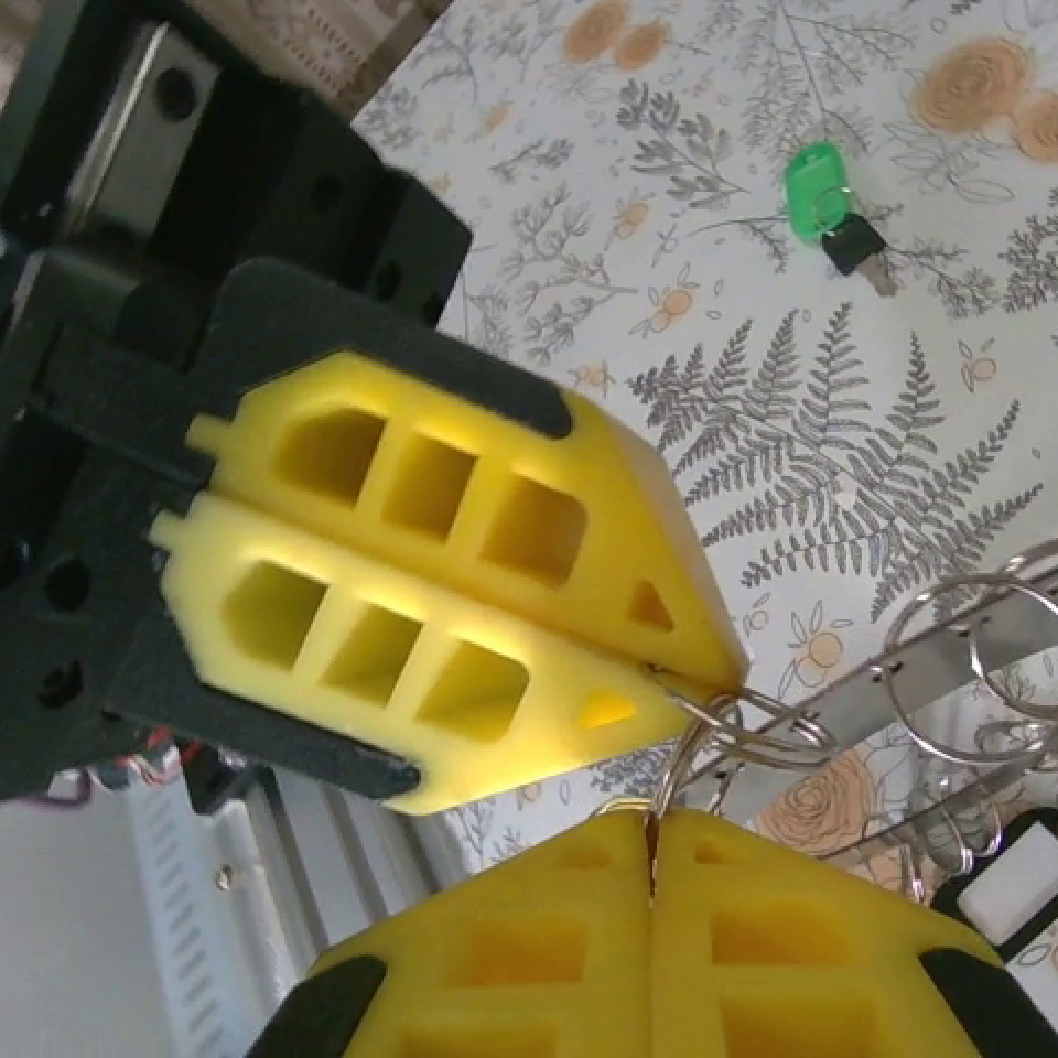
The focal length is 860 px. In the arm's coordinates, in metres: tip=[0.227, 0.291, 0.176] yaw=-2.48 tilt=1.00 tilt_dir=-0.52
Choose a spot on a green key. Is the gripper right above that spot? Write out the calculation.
Green key: at (816, 188)
Going straight down, the gripper lands at: (961, 902)
Error right in the image ≈ -0.007 m
Error up in the image ≈ 0.241 m
Image right, in the arm's axes = (cos(yaw), sin(yaw)) = (cos(-2.48), sin(-2.48)) = (-0.789, -0.614)
Image up, in the arm's axes = (-sin(yaw), cos(yaw)) = (0.614, -0.789)
Move = error right × image right + error up × image up = -0.007 × (-0.789, -0.614) + 0.241 × (0.614, -0.789) = (0.153, -0.186) m
Target = tip + move = (0.227, 0.291) + (0.153, -0.186) = (0.380, 0.105) m
Distance to move = √(0.153² + (-0.186)²) = 0.241 m
Lined up (within 0.02 m)? 0.241 ≥ 0.02, so no
